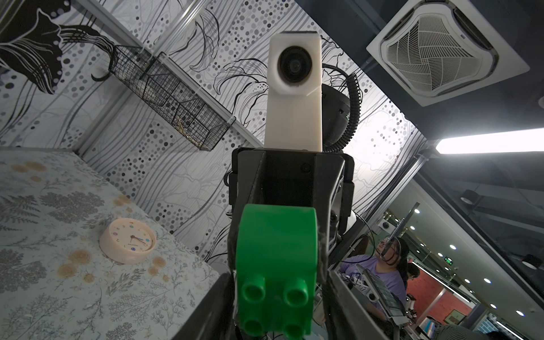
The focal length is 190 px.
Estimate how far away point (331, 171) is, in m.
0.134
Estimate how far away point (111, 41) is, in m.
0.586
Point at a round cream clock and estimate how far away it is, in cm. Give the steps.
Location: (127, 241)
Edges: (108, 226), (146, 256)
Size in the image = √((146 - 108)² + (256 - 226)²) = 48 px
Physical size ≈ 12.5 cm
Depth = focal length · physical size / size in the image = 190 · 12.5 / 48 = 49.5 cm
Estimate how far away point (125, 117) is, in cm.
74.8
